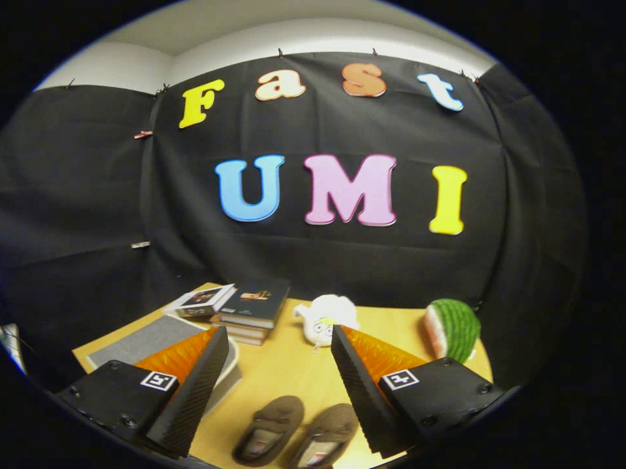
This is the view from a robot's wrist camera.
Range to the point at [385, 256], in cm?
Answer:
84.5 centimetres.
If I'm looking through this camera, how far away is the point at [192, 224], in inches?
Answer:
37.4 inches.
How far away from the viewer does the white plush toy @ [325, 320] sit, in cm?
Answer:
53.8 centimetres.
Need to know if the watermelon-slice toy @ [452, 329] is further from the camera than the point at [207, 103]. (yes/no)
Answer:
No.
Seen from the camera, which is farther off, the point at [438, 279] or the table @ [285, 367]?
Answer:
The point at [438, 279].
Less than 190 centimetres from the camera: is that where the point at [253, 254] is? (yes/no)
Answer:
Yes.
